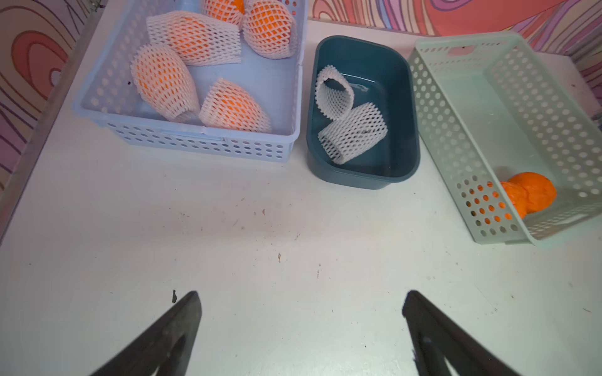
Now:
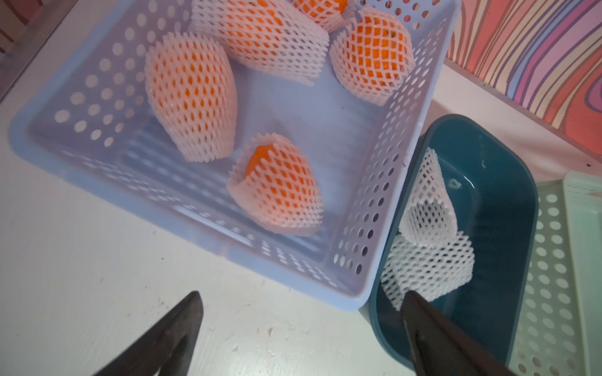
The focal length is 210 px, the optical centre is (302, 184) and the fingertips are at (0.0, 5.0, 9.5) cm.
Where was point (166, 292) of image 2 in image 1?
[184, 207]
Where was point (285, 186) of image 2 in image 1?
[231, 98]
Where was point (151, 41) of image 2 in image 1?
[131, 59]
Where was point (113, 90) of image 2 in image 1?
[117, 89]
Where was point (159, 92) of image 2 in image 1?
[143, 80]
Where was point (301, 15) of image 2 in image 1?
[216, 20]
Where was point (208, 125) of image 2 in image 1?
[177, 89]
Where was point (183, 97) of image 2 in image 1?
[158, 76]
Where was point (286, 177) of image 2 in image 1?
[230, 93]
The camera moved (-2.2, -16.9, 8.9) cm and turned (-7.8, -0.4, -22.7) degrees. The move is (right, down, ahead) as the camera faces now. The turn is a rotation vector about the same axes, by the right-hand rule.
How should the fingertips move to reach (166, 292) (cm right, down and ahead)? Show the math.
Same point in image 1: (184, 207)
Lens distortion: small
Corrected for the turn = (184, 207) rotated by (7.8, 0.4, 22.7) degrees = (191, 132)
Parallax in y = 132 - 292 = -160 px
Pixels from centre = 132 - 184 = -52 px
Depth = (focal length * move down - pixels from centre * move ahead) / parallax = (210 * (-16.9) - (-52) * 8.9) / (-160) = (-3549 - (-462.8)) / (-160) = -3086.2 / (-160) = 19.3 cm
Right of the camera: about -12.5 cm
Down from the camera: about 9.3 cm
From the fingertips = (right, down, depth) - fingertips = (-12.5, 9.3, 19.3) - (0.0, 5.0, 9.5) = (-12.5, 4.3, 9.8) cm
Is that point where the fingertips would close? no
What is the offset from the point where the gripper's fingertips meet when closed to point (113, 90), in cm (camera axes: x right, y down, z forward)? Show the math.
Same point in image 1: (117, 89)
Lens distortion: small
Corrected for the turn = (117, 89) rotated by (7.8, 0.4, 22.7) degrees = (163, -19)
Parallax in y = -19 - 90 = -109 px
Pixels from centre = -19 - 184 = -203 px
Depth = (focal length * move down - pixels from centre * move ahead) / parallax = (210 * (-16.9) - (-203) * 8.9) / (-109) = (-3549 - (-1806.7)) / (-109) = -1742.3 / (-109) = 16.0 cm
Right of the camera: about -14.4 cm
Down from the camera: about -6.8 cm
From the fingertips = (right, down, depth) - fingertips = (-14.4, -6.8, 16.0) - (0.0, 5.0, 9.5) = (-14.4, -11.8, 6.5) cm
Is that point where the fingertips would close? no
